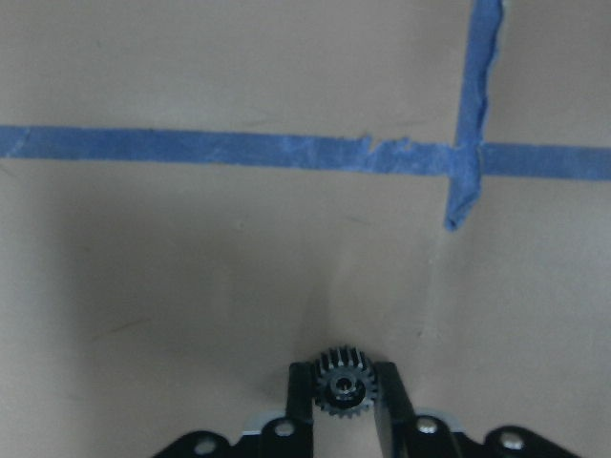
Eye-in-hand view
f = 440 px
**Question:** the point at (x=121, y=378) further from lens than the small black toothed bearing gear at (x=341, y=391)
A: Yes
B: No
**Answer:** A

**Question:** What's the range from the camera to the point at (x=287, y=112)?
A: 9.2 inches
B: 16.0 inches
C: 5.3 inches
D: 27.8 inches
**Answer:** C

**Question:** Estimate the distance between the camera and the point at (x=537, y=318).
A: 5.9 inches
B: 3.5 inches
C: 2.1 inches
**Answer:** A

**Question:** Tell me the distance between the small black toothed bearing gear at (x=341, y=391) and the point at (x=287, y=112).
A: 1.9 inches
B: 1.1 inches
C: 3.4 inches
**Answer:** C

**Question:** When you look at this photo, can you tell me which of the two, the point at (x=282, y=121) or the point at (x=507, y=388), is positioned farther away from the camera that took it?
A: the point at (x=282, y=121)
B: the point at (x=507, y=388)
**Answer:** B

